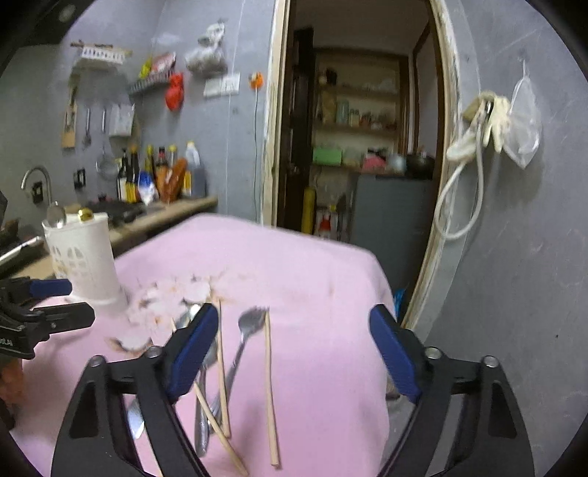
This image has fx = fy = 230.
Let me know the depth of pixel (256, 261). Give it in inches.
About 15.6 inches.
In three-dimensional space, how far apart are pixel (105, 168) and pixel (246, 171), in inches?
Looks like 28.1 inches.
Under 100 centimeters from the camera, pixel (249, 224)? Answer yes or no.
Yes
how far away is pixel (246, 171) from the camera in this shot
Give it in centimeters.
87.6 centimeters from the camera.
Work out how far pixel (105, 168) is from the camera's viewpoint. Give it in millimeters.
Approximately 754 millimeters.
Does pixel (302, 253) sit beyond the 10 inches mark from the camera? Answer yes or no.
Yes
